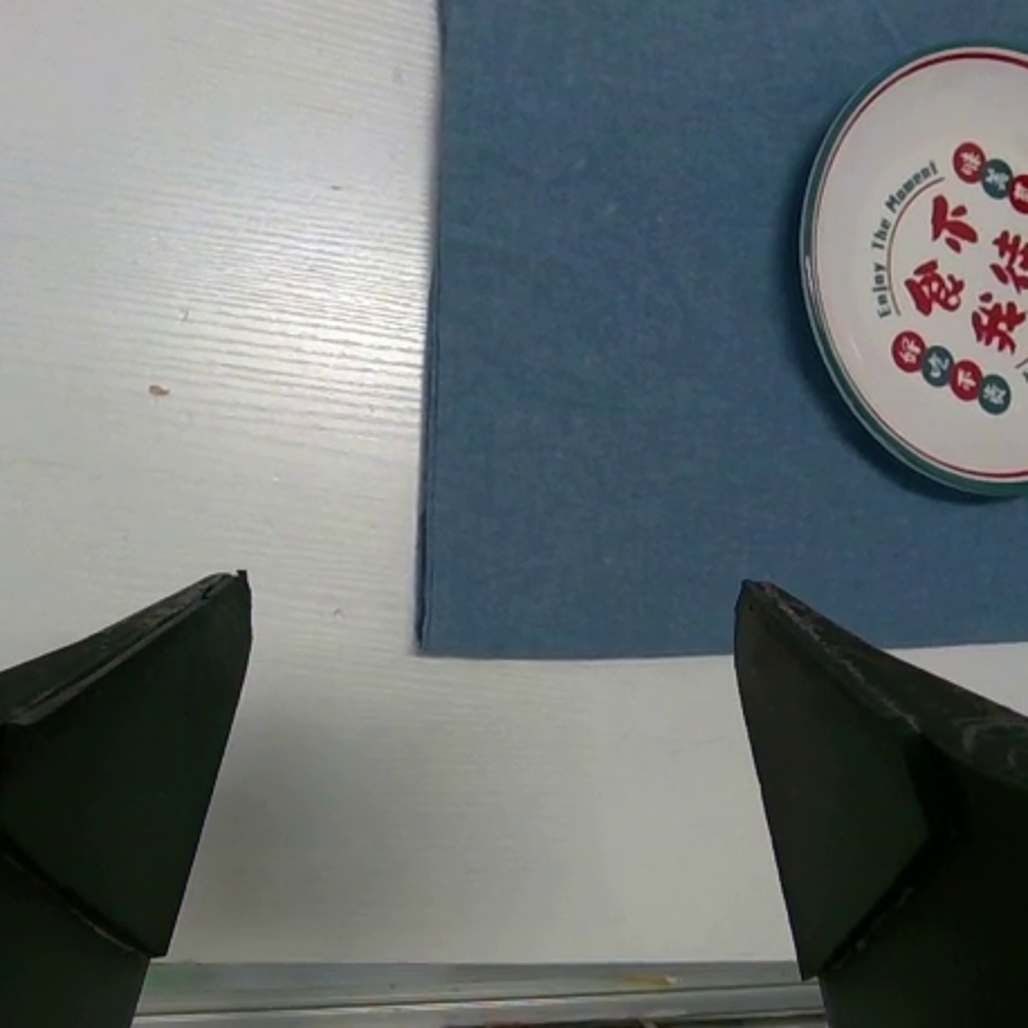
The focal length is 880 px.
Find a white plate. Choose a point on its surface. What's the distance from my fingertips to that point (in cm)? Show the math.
Where the fingertips would meet: pixel (487, 597), depth: about 14.9 cm
White plate: pixel (988, 248), depth: about 40.1 cm
Ahead = object depth - fingertip depth = 40.1 - 14.9 = 25.2 cm
Right of the fingertips: about 22.1 cm
Down from the fingertips: about -13.2 cm
Total distance = sqrt(ahead^2 + right^2 + down^2) = sqrt(25.2^2 + 22.1^2 + (-13.2)^2) = 36.0 cm
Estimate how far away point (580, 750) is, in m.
0.354
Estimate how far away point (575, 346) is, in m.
0.353
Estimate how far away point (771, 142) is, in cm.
37.6
